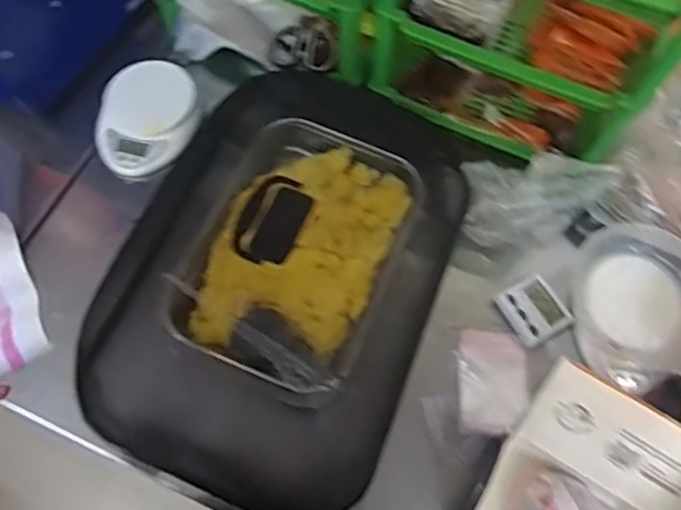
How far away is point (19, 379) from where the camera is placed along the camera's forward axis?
0.70 metres

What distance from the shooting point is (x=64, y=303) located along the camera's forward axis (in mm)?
730

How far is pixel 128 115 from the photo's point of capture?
789 mm

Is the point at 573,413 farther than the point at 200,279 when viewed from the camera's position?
No

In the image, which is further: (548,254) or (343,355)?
(548,254)

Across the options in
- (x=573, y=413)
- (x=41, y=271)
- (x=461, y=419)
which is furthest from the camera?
(x=41, y=271)

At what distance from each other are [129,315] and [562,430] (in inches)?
18.79

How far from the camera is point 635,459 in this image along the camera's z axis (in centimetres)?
57.8

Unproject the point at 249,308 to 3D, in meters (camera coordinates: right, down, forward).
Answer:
(-0.098, 0.057, 0.695)

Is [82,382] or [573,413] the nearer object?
[573,413]

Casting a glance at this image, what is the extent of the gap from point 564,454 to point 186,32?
0.63m

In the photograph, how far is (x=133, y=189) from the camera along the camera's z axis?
79.2 cm

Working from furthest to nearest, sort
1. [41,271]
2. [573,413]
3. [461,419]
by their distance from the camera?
1. [41,271]
2. [461,419]
3. [573,413]

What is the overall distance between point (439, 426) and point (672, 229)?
34.2cm

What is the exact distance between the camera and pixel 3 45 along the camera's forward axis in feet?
2.41

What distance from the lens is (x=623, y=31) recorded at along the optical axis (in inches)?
23.63

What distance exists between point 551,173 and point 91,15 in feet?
2.00

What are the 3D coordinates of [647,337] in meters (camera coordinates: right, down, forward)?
(0.346, 0.091, 0.688)

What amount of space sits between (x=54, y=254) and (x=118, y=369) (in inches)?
6.49

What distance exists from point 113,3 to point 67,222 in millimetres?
293

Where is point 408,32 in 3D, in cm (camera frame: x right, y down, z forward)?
(7.2, -23.5, 62.7)

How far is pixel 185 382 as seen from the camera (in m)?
0.73

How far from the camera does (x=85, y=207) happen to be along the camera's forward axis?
785mm
